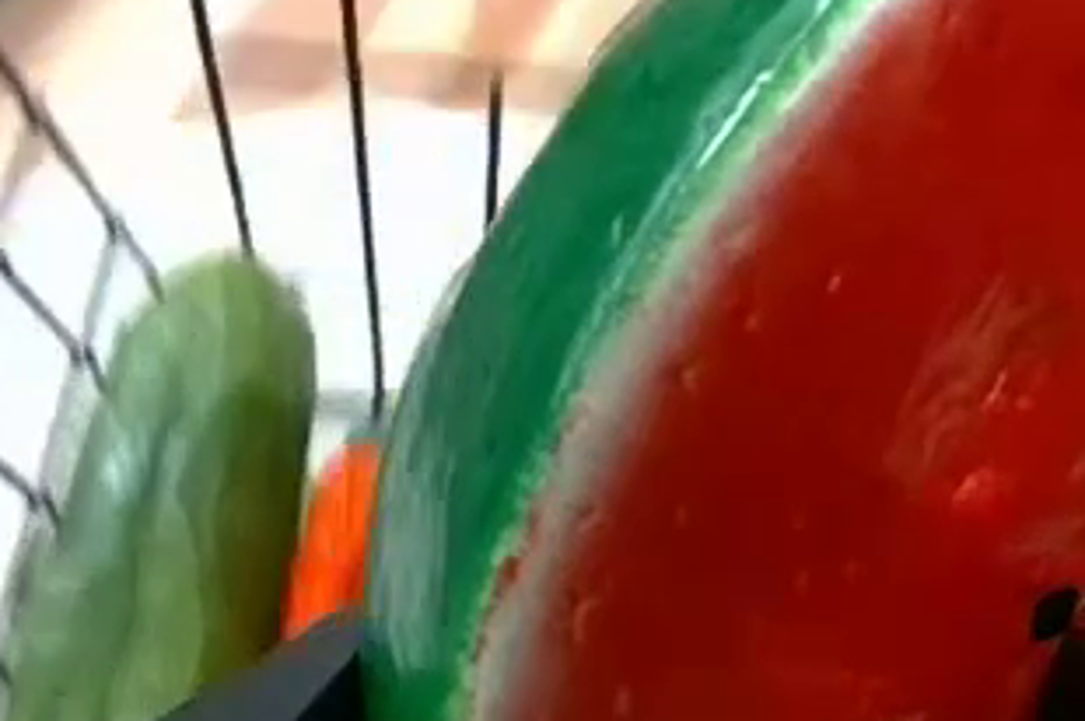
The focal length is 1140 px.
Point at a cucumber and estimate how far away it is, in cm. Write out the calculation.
Pixel: (166, 533)
Endpoints: (49, 522), (284, 578)
Size in the image = sqrt((284 - 49)**2 + (578 - 522)**2) = 242 px
Actual size ~ 4.1 cm
Depth = focal length * actual size / size in the image = 1140 * 4.1 / 242 = 19.3 cm
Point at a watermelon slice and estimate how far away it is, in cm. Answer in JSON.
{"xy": [897, 460], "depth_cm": 7.7}
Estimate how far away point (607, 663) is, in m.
0.08
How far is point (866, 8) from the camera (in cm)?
6.6
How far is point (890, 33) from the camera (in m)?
0.07
